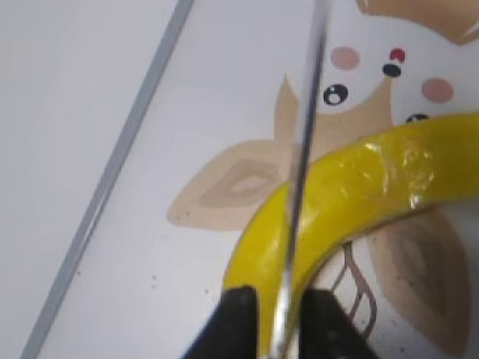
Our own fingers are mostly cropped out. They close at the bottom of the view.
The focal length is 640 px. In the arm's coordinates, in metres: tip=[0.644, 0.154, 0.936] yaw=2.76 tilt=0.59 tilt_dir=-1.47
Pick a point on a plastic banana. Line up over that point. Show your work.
Plastic banana: at (403, 169)
Going straight down, the gripper lands at: (384, 303)
Error right in the picture ≈ 0.012 m
Error up in the picture ≈ 0.052 m
Picture right, in the arm's axes = (cos(yaw), sin(yaw)) = (cos(2.76), sin(2.76)) = (-0.928, 0.372)
Picture up, in the arm's axes = (-sin(yaw), cos(yaw)) = (-0.372, -0.928)
Move = error right · picture right + error up · picture up = 0.012 · (-0.928, 0.372) + 0.052 · (-0.372, -0.928) = (-0.030, -0.044) m
New position = tip + move = (0.644, 0.154) + (-0.030, -0.044) = (0.614, 0.110) m
Distance to move = √((-0.030)² + (-0.044)²) = 0.053 m
Already lined up (within 0.02 m)? 0.053 ≥ 0.02, so no
